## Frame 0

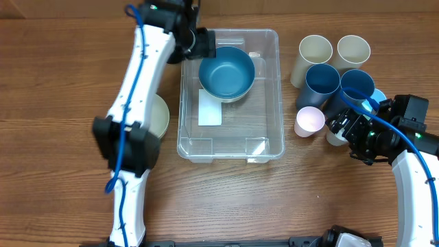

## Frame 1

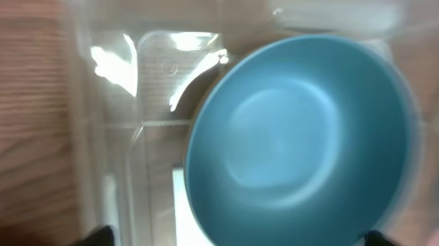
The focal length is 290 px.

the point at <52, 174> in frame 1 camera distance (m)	0.245
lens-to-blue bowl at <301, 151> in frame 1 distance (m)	0.266
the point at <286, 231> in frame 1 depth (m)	0.237
